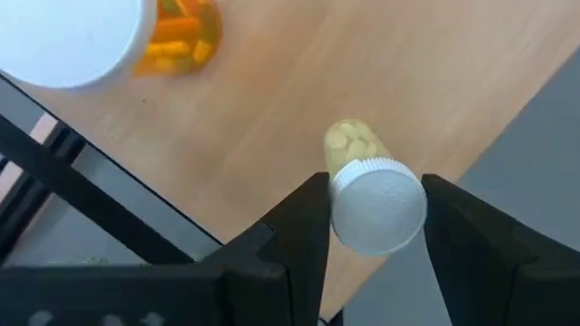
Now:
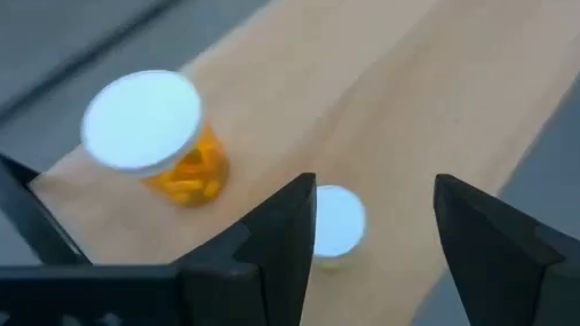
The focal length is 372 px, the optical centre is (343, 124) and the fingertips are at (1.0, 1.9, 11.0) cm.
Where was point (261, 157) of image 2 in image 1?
[256, 0]
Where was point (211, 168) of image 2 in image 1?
[195, 24]
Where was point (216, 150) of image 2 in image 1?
out of view
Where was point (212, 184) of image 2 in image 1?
[201, 45]
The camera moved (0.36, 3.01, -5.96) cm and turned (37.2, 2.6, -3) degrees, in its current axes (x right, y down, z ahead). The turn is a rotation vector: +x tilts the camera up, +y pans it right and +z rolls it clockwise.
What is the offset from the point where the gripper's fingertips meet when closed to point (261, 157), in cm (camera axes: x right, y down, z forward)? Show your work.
Same point in image 1: (256, 0)
Lens distortion: small
Corrected for the turn = (256, 0) rotated by (-37.2, -2.6, 3) degrees = (238, 245)
Disparity in y = 245 − 157 = 88 px
Pixels from centre = 245 − 124 = 121 px
Depth = (focal length × move down − pixels from centre × move ahead) / disparity = (372 × 3.01 − 121 × (-5.96)) / 88 = (1119.72 − (-721.16)) / 88 = 1840.88 / 88 = 20.9 cm
Right of the camera = (x − centre x) × depth / focal length = (261 − 343) × 20.9 / 372 = -4.6 cm
Down from the camera = (y − centre y) × depth / focal length = (157 − 124) × 20.9 / 372 = 1.9 cm
From the fingertips = (right, down, depth) − fingertips = (-4.6, 1.9, 20.9) − (1.0, 1.9, 11.0) = (-5.6, 0.0, 9.9) cm
Would the fingertips close on that exact spot? no
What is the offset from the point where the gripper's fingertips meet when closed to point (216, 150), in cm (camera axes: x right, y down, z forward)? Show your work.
Same point in image 1: out of view, so can't triangulate
Estimated depth ≈ 18.1 cm
Right of the camera = (x − centre x) × depth / focal length = (216 − 343) × 18.1 / 372 = -6.2 cm
Down from the camera = (y − centre y) × depth / focal length = (150 − 124) × 18.1 / 372 = 1.3 cm
From the fingertips = (right, down, depth) − fingertips = (-6.2, 1.3, 18.1) − (1.0, 1.9, 11.0) = (-7.2, -0.6, 7.1) cm
Would the fingertips close on that exact spot? no
